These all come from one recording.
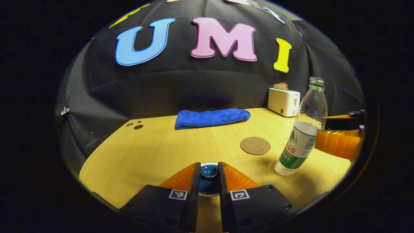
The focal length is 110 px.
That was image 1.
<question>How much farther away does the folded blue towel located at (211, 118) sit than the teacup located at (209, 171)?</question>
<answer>39.0 cm.</answer>
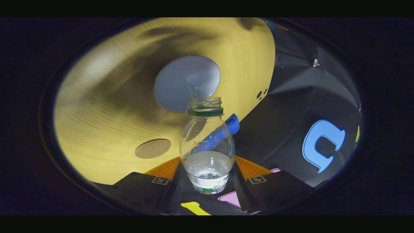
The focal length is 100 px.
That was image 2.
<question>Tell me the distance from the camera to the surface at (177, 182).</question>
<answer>8.3 cm.</answer>
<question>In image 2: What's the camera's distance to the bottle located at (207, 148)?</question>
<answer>9.6 cm.</answer>
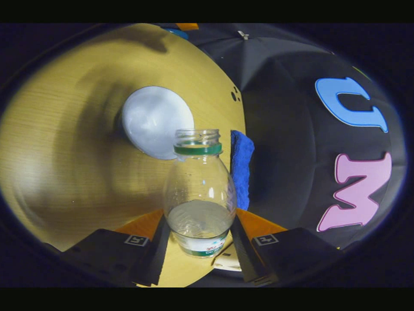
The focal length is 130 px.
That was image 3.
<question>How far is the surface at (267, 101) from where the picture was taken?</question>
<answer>46.1 cm.</answer>
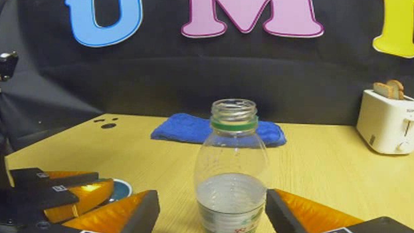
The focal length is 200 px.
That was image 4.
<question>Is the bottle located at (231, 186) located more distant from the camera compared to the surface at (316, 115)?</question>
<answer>No.</answer>
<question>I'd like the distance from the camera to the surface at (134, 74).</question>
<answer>60.3 cm.</answer>
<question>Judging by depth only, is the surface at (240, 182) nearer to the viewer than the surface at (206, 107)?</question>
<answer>Yes.</answer>
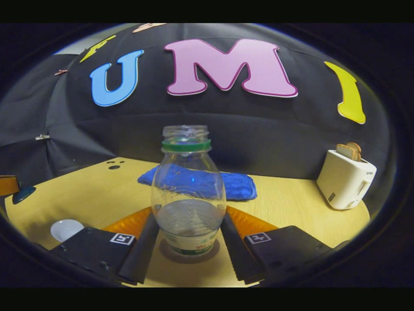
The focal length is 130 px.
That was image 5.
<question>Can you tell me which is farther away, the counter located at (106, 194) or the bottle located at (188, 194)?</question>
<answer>The counter.</answer>
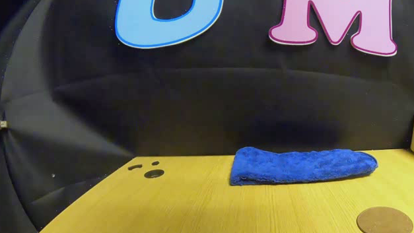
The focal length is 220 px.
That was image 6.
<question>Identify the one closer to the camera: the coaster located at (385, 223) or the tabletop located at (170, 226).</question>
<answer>The coaster.</answer>
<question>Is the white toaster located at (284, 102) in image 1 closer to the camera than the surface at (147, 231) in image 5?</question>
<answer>No.</answer>
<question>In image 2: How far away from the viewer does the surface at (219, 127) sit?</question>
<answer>9.9 cm.</answer>
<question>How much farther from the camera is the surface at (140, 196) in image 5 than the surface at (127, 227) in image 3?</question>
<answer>19.8 cm.</answer>
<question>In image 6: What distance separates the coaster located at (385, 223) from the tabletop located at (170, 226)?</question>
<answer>34.8 cm.</answer>
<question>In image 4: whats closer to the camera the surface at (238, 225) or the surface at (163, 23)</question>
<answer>The surface at (238, 225).</answer>
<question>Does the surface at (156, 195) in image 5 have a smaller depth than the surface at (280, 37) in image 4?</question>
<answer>Yes.</answer>
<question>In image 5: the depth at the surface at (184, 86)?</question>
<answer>36.1 cm.</answer>
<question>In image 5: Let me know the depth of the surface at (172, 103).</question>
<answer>39.8 cm.</answer>
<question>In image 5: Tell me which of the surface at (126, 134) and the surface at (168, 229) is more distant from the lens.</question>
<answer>The surface at (126, 134).</answer>
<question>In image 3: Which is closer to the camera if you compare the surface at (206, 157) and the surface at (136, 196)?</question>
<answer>The surface at (206, 157).</answer>
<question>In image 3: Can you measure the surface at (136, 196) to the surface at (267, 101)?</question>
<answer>56.7 cm.</answer>
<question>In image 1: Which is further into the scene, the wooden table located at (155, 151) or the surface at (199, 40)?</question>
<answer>The surface at (199, 40).</answer>
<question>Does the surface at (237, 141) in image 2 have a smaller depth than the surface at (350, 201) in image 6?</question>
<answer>No.</answer>
